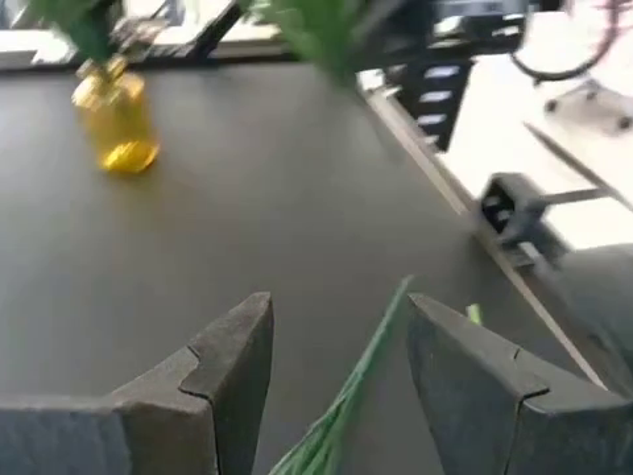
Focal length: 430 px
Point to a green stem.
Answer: (361, 370)
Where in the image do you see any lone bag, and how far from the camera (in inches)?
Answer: No lone bag in view, so I can't say.
